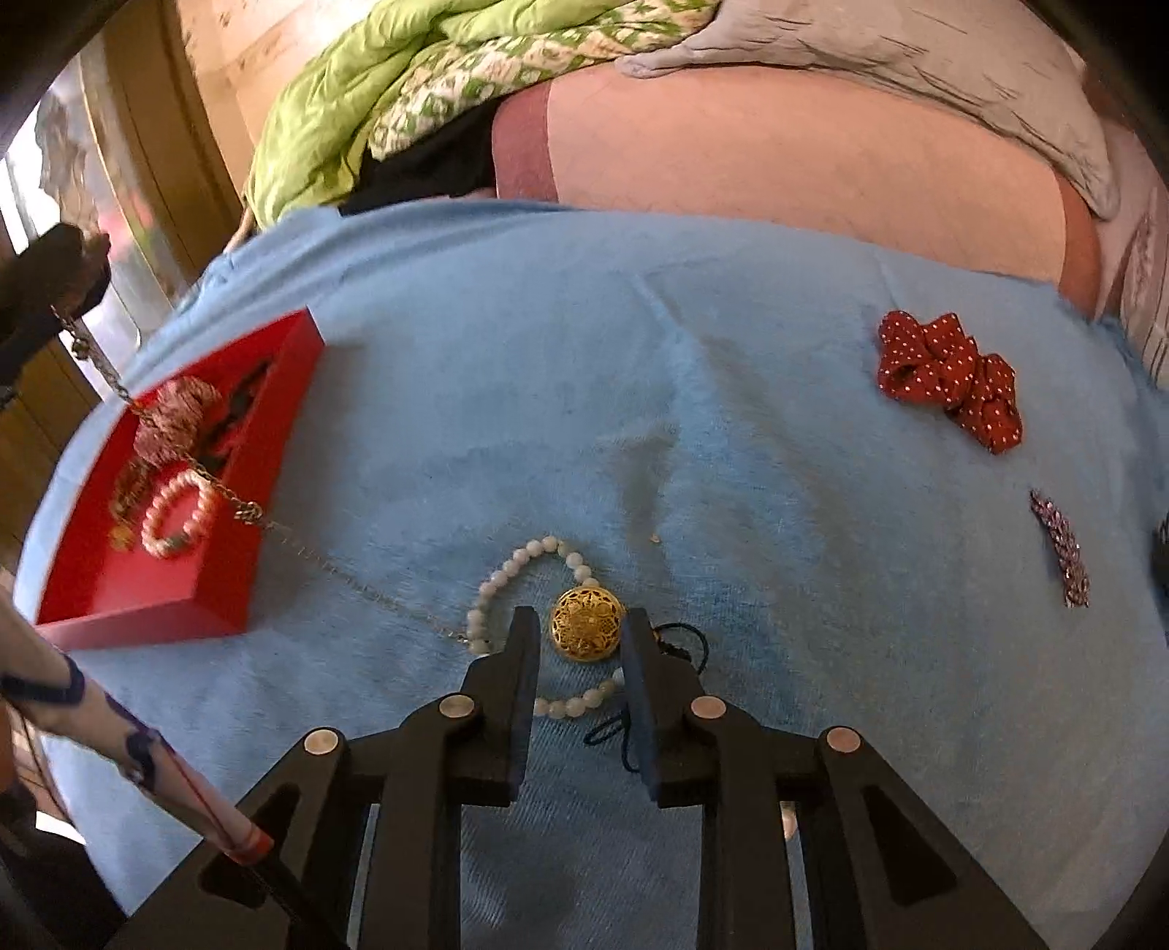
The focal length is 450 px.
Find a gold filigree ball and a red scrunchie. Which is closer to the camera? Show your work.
Gold filigree ball: at (586, 614), depth ≈ 13.7 cm
Red scrunchie: at (931, 364), depth ≈ 15.7 cm
Comparison: 13.7 < 15.7
Answer: gold filigree ball
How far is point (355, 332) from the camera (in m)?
0.30
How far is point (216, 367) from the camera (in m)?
0.27
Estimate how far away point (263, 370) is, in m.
0.28
